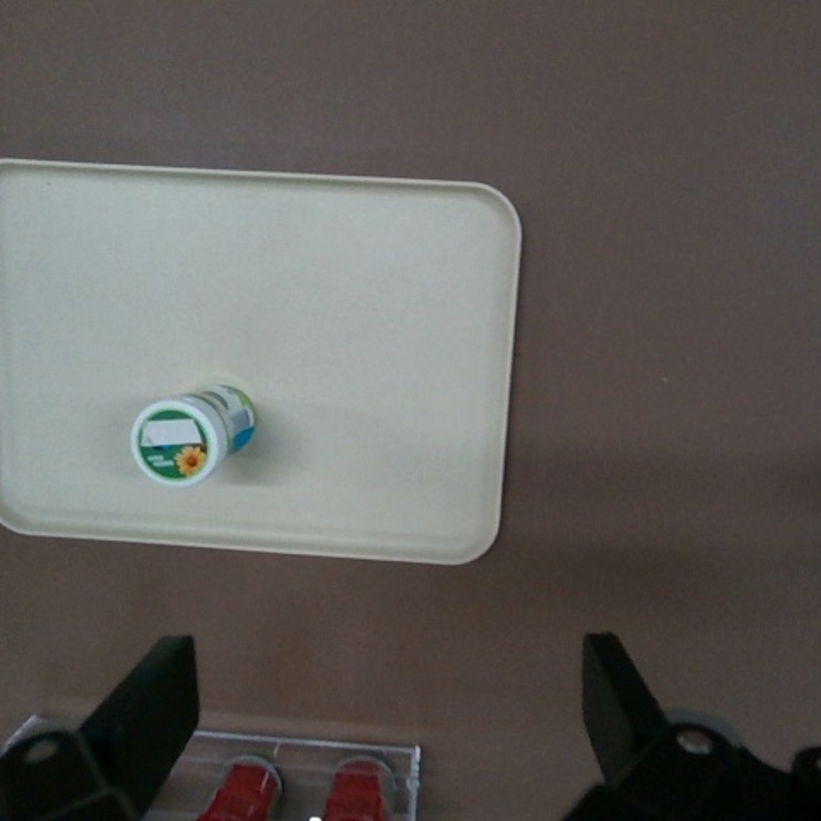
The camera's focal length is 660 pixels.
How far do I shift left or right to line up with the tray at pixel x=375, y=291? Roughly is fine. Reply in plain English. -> To line the gripper up with the tray at pixel x=375, y=291, it needs to move 3 cm left.
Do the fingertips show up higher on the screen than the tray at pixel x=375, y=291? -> No.
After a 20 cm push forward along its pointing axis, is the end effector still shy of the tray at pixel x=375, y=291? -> yes
